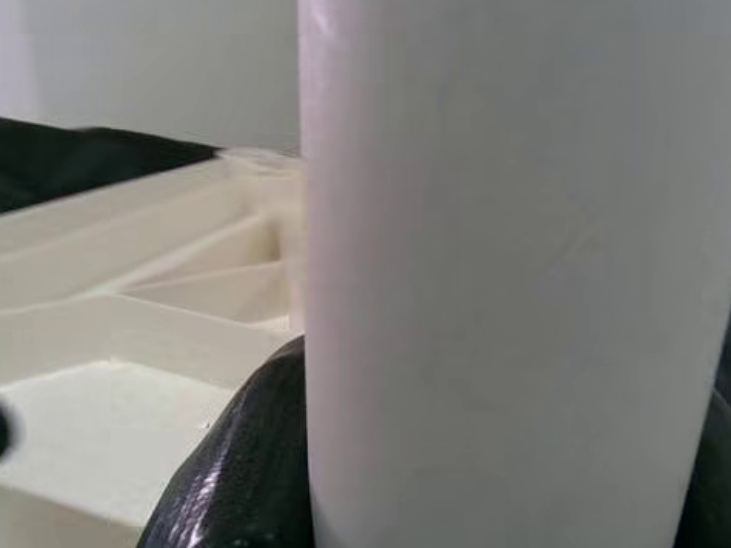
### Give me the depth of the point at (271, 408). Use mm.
Maybe 66 mm.

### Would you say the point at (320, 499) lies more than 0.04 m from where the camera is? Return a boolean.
true

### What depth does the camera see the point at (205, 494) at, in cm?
5.8 cm, roughly.

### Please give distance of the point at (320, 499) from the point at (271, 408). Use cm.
That's roughly 1.2 cm.

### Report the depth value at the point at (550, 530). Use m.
The depth is 0.052 m.

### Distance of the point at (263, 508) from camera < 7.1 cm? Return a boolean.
true

